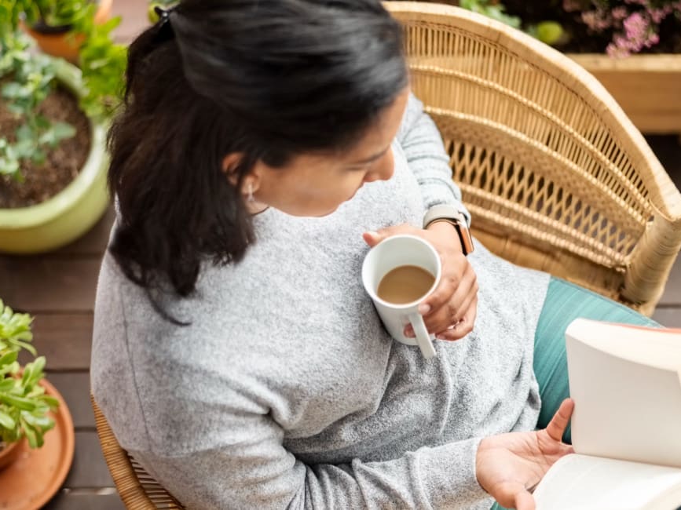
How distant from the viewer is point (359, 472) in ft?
3.20

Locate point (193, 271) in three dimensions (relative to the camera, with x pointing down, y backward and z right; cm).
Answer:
(2, -82, -15)

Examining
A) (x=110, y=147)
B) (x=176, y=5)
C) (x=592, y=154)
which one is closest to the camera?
(x=176, y=5)

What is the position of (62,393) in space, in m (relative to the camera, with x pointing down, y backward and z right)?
(0.29, -1.68, -0.58)

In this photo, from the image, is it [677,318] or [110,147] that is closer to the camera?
[110,147]

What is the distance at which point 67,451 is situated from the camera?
1.57m

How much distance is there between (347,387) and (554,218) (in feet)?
1.76

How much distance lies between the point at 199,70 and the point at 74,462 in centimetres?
118

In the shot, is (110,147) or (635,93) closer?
(110,147)

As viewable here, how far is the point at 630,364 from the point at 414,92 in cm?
61

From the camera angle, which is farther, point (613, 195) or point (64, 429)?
point (64, 429)

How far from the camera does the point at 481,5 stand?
153cm

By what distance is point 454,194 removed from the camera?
3.71 ft

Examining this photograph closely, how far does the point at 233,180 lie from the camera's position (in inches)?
29.2

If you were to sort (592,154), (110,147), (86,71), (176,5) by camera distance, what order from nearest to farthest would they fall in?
(176,5) < (110,147) < (592,154) < (86,71)

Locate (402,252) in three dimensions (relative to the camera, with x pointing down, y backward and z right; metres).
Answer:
(0.00, -0.97, 0.08)

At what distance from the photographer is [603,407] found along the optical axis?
840 millimetres

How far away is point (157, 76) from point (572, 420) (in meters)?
0.58

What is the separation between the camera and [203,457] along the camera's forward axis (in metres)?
0.82

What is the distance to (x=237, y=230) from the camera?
799mm

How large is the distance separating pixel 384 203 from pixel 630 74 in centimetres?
78

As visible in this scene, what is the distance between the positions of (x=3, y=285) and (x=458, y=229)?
113 cm

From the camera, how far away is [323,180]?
0.75m
